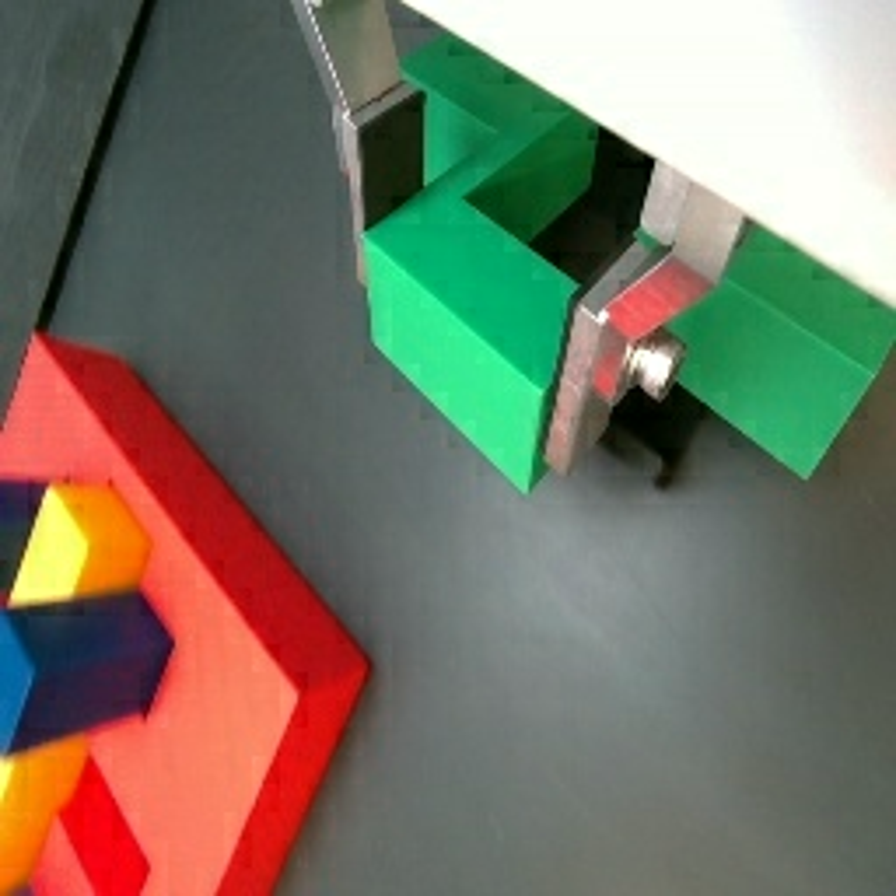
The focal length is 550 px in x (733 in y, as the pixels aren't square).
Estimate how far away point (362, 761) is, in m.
0.255
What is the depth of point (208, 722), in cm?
22.7
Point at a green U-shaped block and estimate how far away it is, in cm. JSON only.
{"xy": [463, 306], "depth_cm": 14.6}
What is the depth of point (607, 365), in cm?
11.5
